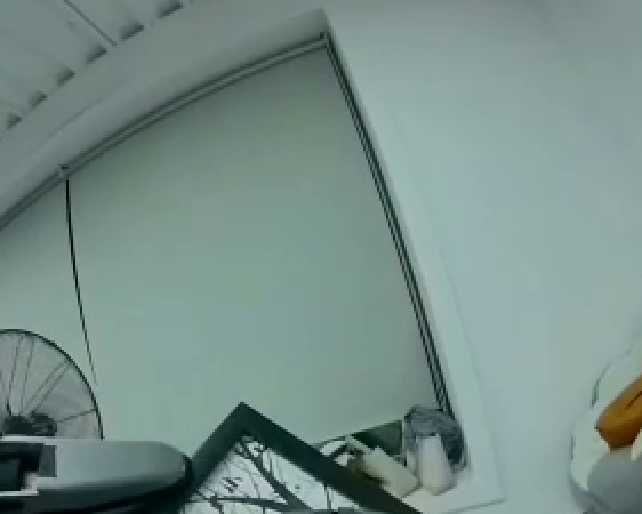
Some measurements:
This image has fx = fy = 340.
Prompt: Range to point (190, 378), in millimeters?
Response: It's 1580 mm away.

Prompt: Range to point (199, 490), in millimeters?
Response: It's 167 mm away.

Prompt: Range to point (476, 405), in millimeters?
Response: It's 1108 mm away.

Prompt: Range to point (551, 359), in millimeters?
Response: It's 1085 mm away.

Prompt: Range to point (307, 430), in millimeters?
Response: It's 1444 mm away.

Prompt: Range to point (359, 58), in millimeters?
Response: It's 1511 mm away.

